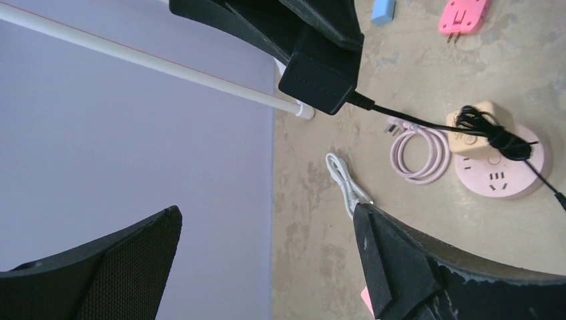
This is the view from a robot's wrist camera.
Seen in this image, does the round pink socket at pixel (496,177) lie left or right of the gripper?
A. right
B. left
A

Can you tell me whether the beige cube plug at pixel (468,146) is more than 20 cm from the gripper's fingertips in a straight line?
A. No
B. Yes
B

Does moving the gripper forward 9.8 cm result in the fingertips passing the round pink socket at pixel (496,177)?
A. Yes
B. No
B

